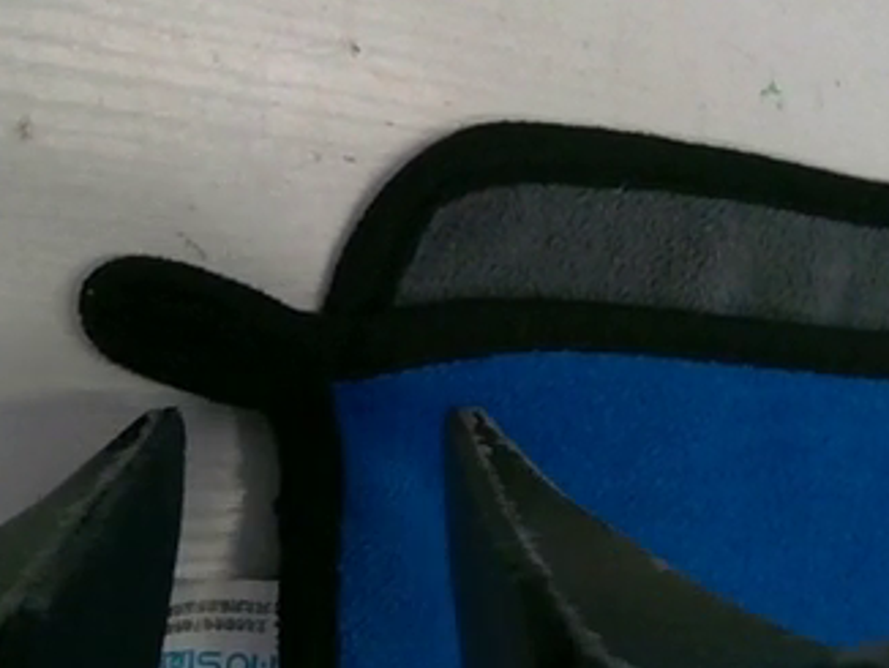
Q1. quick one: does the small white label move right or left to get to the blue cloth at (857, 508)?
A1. right

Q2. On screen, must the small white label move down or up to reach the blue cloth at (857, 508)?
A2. up

